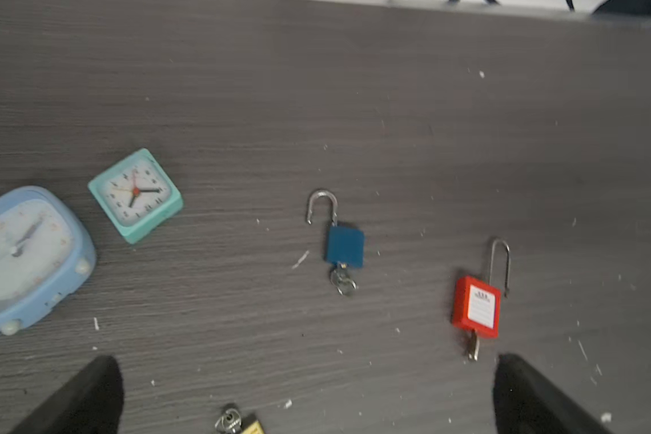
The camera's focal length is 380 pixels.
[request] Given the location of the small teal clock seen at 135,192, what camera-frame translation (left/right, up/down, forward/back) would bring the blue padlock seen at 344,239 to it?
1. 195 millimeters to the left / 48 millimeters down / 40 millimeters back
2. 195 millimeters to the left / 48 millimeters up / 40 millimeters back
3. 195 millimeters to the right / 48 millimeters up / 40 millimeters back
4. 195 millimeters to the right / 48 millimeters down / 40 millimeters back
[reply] 2
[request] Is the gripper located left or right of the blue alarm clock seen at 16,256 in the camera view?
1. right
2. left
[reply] 1
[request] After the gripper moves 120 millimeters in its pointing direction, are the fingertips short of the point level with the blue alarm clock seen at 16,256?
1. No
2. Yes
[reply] 2
